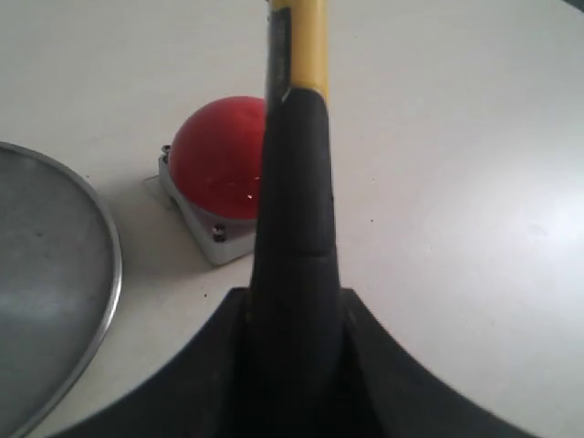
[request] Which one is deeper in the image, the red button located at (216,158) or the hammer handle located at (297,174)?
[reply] red button
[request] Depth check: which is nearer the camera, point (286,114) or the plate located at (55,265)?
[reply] point (286,114)
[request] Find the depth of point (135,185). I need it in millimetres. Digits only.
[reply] 301
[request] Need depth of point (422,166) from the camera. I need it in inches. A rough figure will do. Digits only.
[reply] 15
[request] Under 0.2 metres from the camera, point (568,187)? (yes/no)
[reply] No
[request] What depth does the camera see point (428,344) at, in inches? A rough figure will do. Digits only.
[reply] 11
